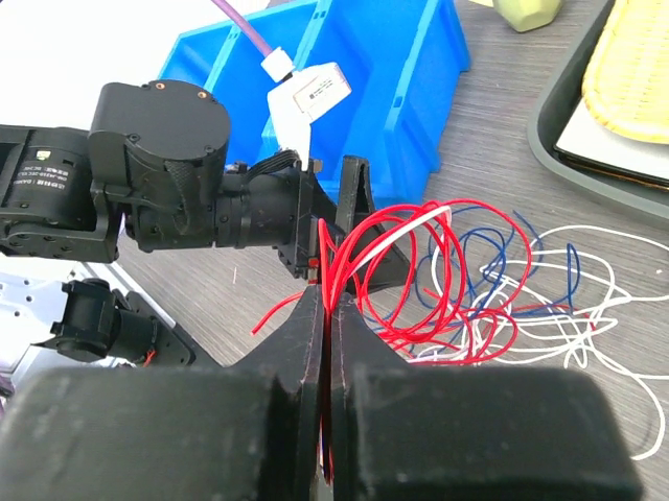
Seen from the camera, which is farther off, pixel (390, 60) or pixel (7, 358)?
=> pixel (7, 358)
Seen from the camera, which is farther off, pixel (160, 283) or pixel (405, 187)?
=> pixel (160, 283)
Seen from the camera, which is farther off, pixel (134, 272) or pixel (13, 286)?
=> pixel (134, 272)
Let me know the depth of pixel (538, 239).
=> 36.3 cm
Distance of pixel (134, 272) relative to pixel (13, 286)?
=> 25.4 cm
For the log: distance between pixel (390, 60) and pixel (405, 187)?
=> 24.3 cm
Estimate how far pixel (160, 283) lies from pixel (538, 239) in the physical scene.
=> 52.0 cm
